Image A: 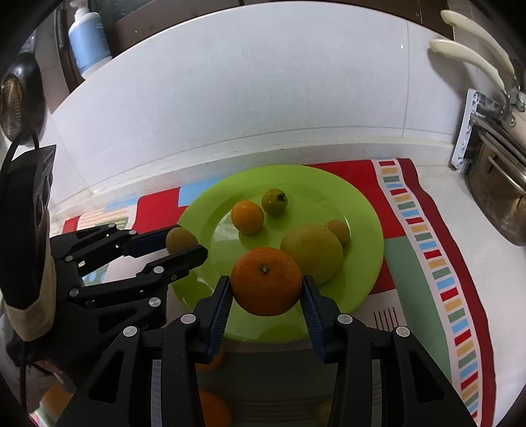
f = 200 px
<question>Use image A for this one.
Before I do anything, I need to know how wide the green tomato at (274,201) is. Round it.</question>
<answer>3 centimetres</answer>
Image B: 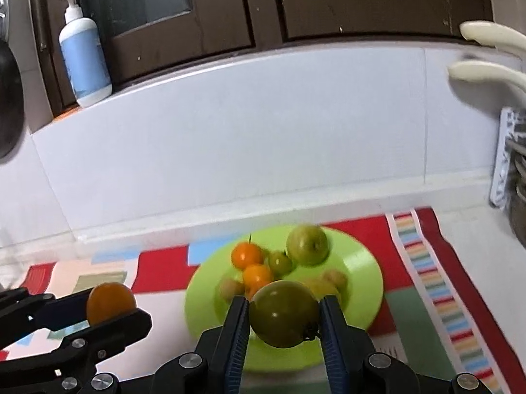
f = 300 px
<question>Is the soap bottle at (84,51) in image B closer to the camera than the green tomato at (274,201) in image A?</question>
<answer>nope</answer>
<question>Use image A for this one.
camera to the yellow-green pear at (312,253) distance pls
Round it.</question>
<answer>14 centimetres</answer>
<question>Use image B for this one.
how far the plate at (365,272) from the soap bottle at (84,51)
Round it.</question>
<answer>46 centimetres</answer>
